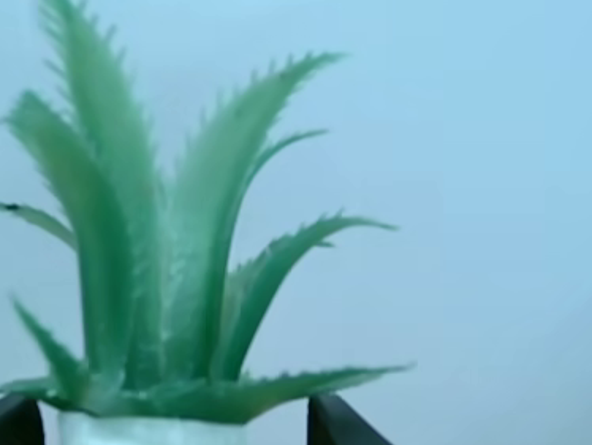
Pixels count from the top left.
What depth does the camera see point [242, 18] at? Answer in inches. Round it. 10 inches
Tell me the distance from the viewpoint to point [578, 395]. Answer in inches. Round it. 15 inches
Quick one: depth of point [363, 102]? Answer in inches. Round it. 11 inches
Q: distance between point [280, 347] and point [306, 13]? Answer in inches. Round it. 7 inches
Where along the depth axis is point [306, 13], counting from the camera? Answer in inches. Round it. 10 inches
Checking: how far is point [280, 347] from my camera right now? Answer in inches. Round it. 14 inches
What is the distance between point [578, 395] and point [510, 160], measured point to point? Answer in inches. Round it. 7 inches
